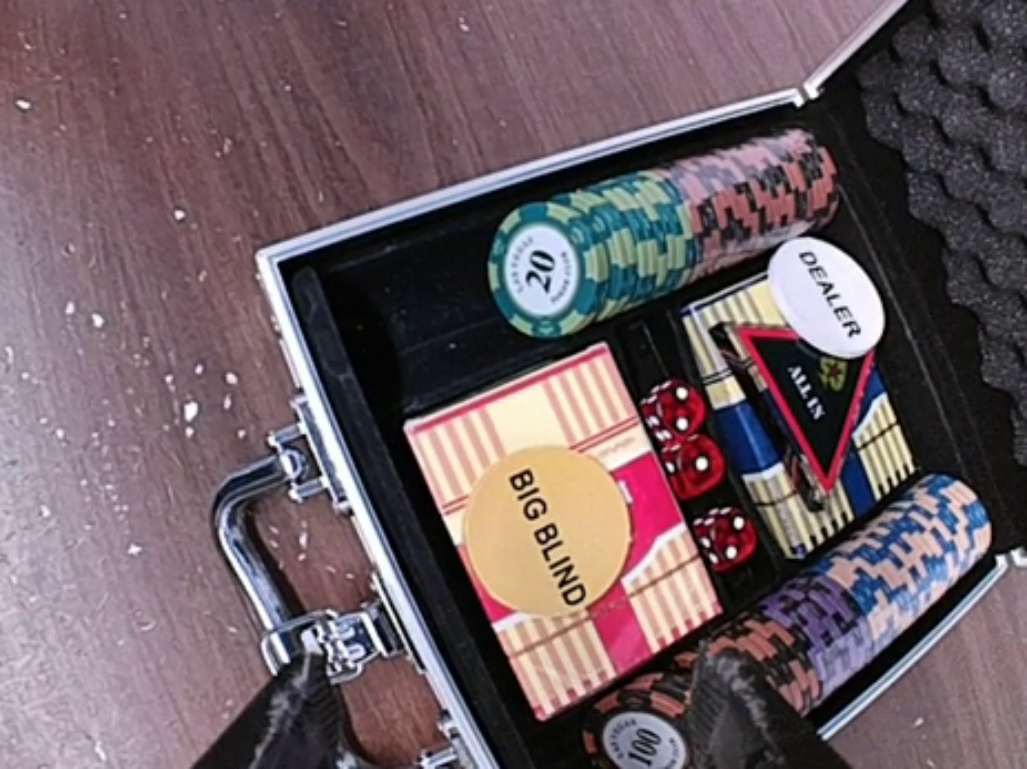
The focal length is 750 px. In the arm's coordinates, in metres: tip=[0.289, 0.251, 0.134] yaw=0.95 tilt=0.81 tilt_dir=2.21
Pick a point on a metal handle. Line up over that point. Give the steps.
Metal handle: pixel (358, 637)
Spot straight below the gripper: (410, 626)
Offset right in the picture: about -0.012 m
Offset up in the picture: about -0.004 m
Picture right, in the arm's axes = (cos(yaw), sin(yaw)) = (cos(0.95), sin(0.95)) = (0.582, 0.813)
Picture up, in the arm's axes = (-sin(yaw), cos(yaw)) = (-0.813, 0.582)
Move = offset right * picture right + offset up * picture up = -0.012 * (0.582, 0.813) + (-0.004) * (-0.813, 0.582) = (-0.004, -0.012) m
Goal = tip + move = (0.289, 0.251) + (-0.004, -0.012) = (0.285, 0.239) m
Distance to move = sqrt((-0.004)^2 + (-0.012)^2) = 0.013 m
Lined up to begin with (within 0.02 m)? 0.013 < 0.02, so yes
